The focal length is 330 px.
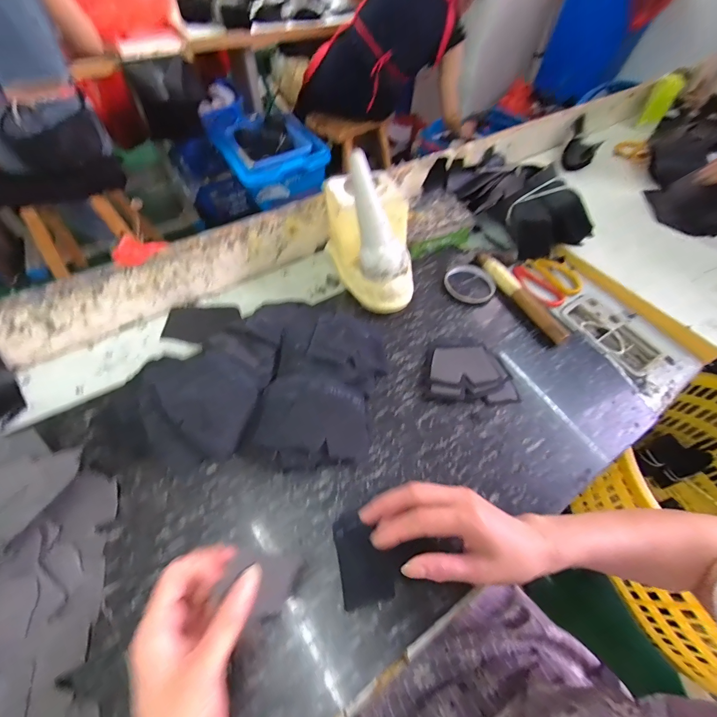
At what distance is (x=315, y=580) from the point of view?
0.317 metres

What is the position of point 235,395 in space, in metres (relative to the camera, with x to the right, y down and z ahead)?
(-0.136, 0.041, 0.366)

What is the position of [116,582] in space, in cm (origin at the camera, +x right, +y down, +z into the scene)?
(-22.3, 20.6, 30.5)

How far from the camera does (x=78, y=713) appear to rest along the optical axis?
0.260 metres

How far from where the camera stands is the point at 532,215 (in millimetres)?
590

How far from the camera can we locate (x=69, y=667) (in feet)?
0.886

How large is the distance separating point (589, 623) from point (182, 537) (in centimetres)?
117.8

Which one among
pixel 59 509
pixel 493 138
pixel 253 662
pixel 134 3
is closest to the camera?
pixel 253 662

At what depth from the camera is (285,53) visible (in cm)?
211.2

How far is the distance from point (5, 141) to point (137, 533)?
1385mm

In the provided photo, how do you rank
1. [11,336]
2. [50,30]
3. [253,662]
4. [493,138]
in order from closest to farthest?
[253,662] → [11,336] → [493,138] → [50,30]

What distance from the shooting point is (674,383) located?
19.24 inches

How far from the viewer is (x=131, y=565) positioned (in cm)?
31.4

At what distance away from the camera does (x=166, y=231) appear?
75.19 inches

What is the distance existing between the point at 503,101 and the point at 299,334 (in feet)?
8.081

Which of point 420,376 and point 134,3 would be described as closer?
point 420,376

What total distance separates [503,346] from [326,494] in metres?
0.315

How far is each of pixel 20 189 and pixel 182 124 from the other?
0.660 meters

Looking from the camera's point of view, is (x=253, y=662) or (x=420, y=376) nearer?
(x=253, y=662)

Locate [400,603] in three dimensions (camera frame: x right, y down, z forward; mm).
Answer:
(40, 229, 310)

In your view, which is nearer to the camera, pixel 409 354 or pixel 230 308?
pixel 409 354

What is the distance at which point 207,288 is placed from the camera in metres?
0.529

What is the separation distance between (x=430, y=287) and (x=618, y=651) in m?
1.135
